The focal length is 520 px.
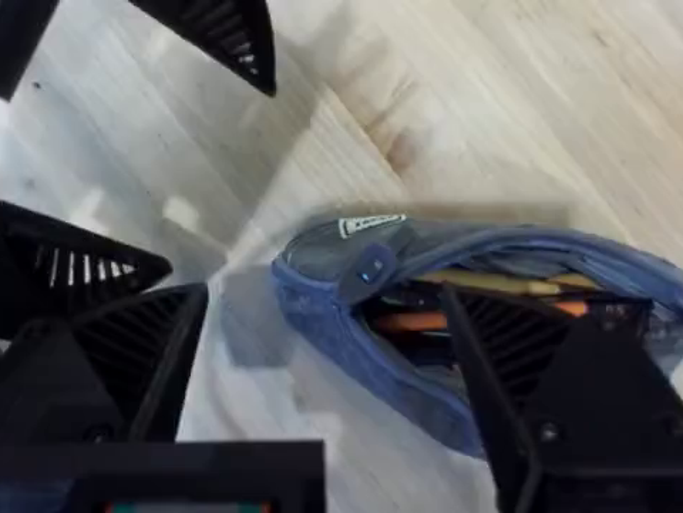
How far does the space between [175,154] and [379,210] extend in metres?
0.139

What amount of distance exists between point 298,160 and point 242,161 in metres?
0.037

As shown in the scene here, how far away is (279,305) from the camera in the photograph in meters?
0.318

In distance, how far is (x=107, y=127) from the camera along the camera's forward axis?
340 millimetres

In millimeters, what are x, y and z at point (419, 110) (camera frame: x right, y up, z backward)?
(49, 92, -329)

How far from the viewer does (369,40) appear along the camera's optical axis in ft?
1.077

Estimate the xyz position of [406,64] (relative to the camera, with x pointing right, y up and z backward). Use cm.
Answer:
(4.0, 12.1, -32.8)

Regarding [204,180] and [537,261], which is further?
[204,180]

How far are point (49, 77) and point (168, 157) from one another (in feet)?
0.325

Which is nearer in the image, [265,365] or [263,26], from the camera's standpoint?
[263,26]

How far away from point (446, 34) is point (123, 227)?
24.3 centimetres

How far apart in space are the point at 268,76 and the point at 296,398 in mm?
209

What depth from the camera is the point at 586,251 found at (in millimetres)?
255

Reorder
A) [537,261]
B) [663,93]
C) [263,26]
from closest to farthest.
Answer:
[263,26] → [537,261] → [663,93]

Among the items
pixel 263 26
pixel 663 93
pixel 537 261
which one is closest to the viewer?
pixel 263 26

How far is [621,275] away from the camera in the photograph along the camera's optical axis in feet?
0.889

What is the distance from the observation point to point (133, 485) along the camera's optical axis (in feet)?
0.301

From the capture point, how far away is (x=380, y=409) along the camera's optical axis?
343 mm

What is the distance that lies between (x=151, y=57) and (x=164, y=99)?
0.093ft

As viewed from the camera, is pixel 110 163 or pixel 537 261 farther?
pixel 110 163

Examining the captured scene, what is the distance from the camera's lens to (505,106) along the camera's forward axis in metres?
0.327

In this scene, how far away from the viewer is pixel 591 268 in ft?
0.931

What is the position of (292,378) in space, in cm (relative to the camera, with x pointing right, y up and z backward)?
(-3.3, -8.0, -34.4)
